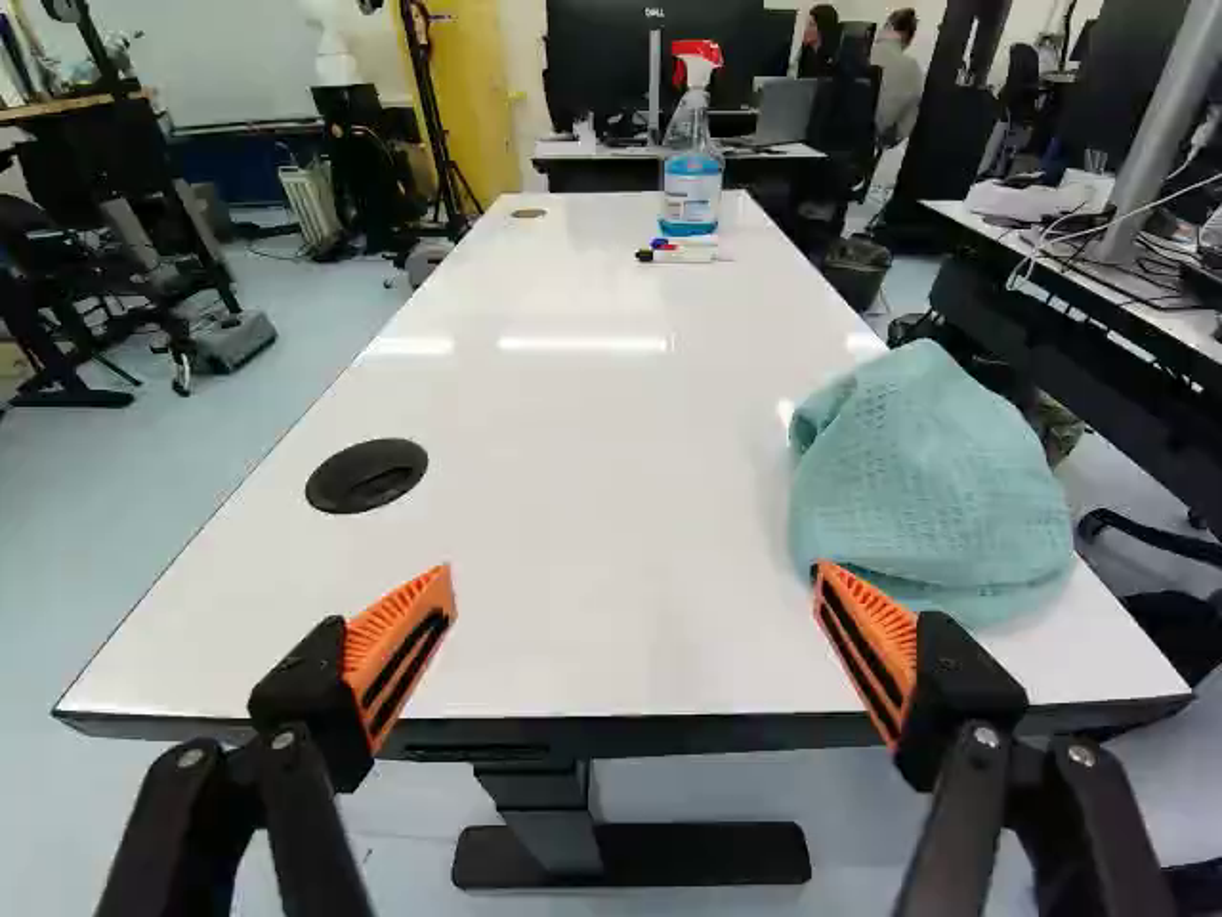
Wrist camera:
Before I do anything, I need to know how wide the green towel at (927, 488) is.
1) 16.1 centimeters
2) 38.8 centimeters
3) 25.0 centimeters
1
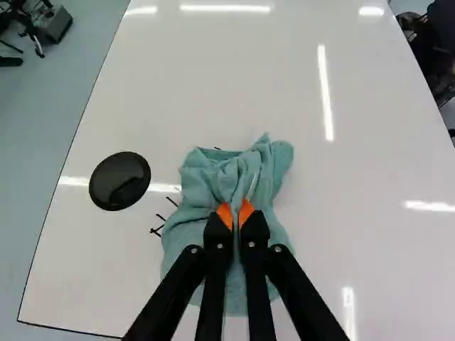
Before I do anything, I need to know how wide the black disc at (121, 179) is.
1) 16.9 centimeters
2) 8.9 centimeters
2
